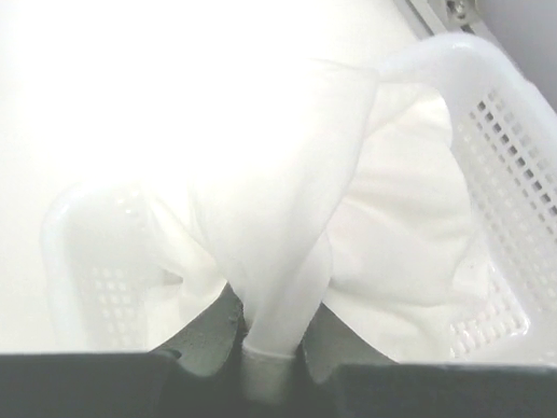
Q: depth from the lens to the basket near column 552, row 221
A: 29.7 cm
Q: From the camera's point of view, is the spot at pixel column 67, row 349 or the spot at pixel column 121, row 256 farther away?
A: The spot at pixel column 121, row 256
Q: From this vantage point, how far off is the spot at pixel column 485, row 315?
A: 34.1 cm
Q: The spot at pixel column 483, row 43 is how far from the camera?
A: 30.5 cm
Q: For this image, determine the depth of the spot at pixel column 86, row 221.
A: 29.2 cm
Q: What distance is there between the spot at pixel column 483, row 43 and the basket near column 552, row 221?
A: 13.8 cm
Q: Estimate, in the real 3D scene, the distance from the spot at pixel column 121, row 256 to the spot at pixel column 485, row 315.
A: 29.5 cm
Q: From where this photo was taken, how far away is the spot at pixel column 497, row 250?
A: 35.3 cm
